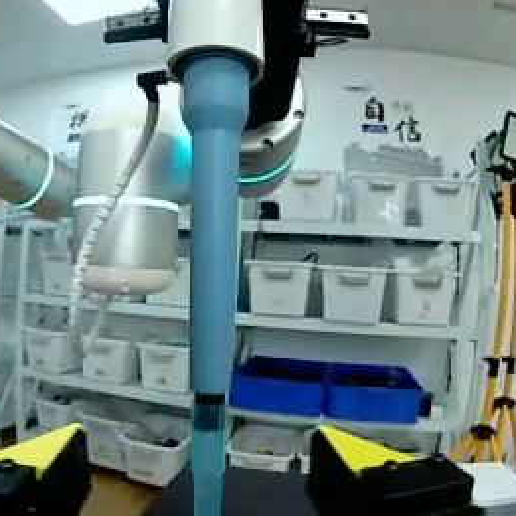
To pick up the white box seen at <279, 283>, how wide is it across?
(A) 0.51 metres
(B) 0.25 metres
(C) 0.36 metres
(D) 0.72 metres

(B) 0.25 metres

